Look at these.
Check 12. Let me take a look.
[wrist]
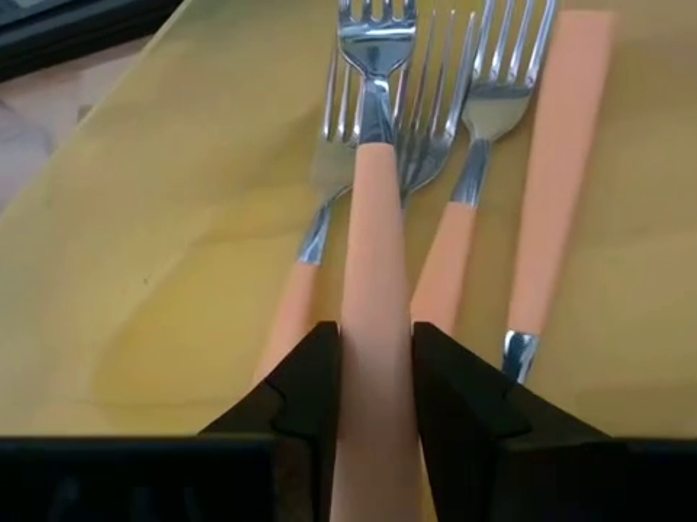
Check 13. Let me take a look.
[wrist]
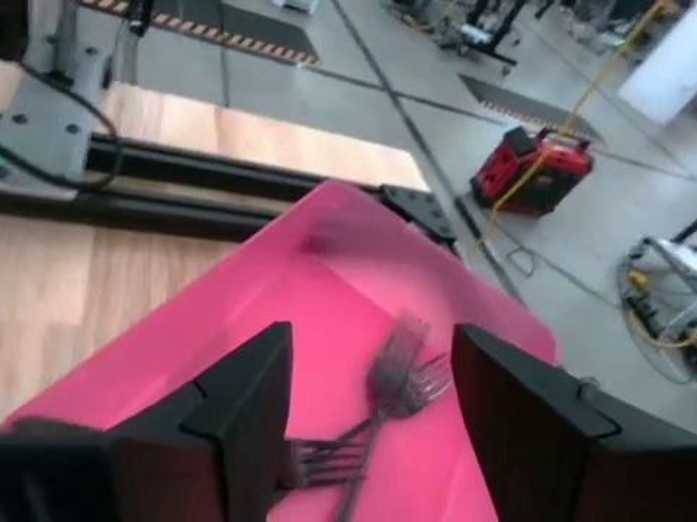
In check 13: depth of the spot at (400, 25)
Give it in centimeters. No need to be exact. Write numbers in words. three hundred ninety-five centimetres
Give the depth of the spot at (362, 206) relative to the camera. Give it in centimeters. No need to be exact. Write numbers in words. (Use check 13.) thirty-three centimetres
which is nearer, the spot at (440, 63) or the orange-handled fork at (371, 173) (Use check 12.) the orange-handled fork at (371, 173)
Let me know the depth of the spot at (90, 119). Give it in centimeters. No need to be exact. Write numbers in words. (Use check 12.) twenty-one centimetres
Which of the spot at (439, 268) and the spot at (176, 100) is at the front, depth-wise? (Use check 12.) the spot at (439, 268)
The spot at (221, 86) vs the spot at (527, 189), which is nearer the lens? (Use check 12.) the spot at (527, 189)
